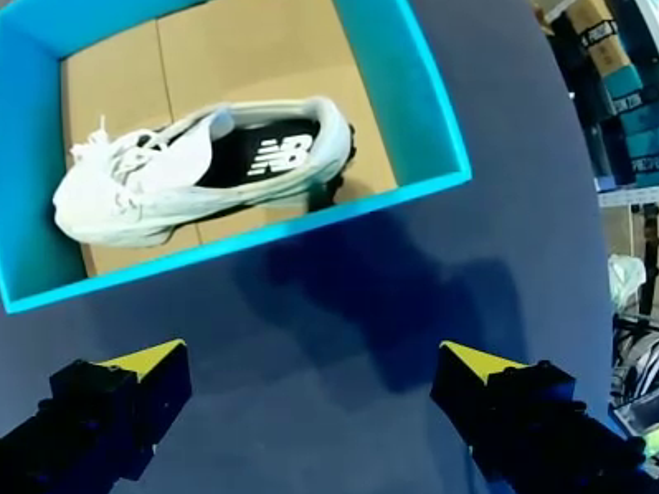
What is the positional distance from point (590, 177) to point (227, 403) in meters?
0.565

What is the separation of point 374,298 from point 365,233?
0.223 feet

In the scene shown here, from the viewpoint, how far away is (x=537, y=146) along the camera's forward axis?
1.250ft

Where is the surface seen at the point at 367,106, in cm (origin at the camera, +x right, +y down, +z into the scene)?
(4.2, -14.9, 34.8)

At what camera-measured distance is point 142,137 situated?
241 millimetres

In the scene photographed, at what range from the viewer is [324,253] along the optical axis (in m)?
0.352

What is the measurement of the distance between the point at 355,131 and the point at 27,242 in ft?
1.132

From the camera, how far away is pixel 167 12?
1.009 feet

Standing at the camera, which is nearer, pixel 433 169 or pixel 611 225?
pixel 433 169

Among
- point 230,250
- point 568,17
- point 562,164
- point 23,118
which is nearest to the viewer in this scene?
point 230,250

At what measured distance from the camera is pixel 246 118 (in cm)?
26.4

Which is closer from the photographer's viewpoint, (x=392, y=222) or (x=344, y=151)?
(x=344, y=151)

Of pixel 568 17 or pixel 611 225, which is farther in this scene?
pixel 611 225

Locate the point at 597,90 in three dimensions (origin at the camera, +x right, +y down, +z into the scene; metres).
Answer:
(0.977, -0.536, 0.881)

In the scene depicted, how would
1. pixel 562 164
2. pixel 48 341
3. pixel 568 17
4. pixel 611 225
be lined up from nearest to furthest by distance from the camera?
pixel 48 341 → pixel 562 164 → pixel 568 17 → pixel 611 225

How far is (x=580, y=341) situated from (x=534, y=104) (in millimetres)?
345

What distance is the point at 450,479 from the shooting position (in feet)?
1.273

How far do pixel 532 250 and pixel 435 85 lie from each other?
274mm

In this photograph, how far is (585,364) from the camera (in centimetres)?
41.1

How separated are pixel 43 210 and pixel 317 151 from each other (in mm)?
278

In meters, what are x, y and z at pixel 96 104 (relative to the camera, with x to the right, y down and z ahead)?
(-0.266, -0.158, 0.308)

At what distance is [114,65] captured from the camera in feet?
1.007

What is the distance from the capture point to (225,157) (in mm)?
290
